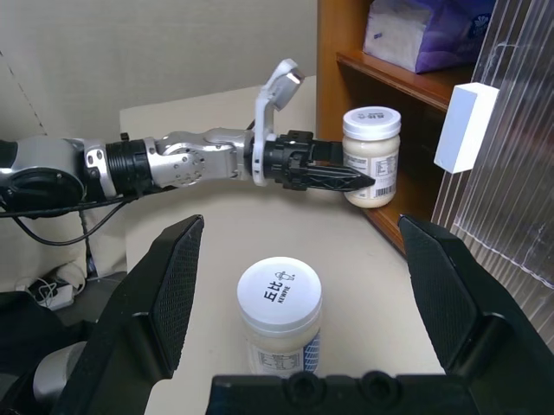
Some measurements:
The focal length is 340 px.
Query: Let me know the depth of pixel (474, 190). Reply in plain English.
Result: Close to 219 millimeters.
Query: Let me know the depth of pixel (537, 274). Reply in plain English.
Result: Close to 197 millimeters.
Query: Let me know the depth of pixel (93, 276). Reply in plain English.
Result: Close to 1153 millimeters.
Query: Let me know the depth of pixel (295, 225). Reply in plain English.
Result: Close to 407 millimeters.
Query: Let me know the depth of pixel (40, 59). Reply in plain English.
Result: Close to 804 millimeters.
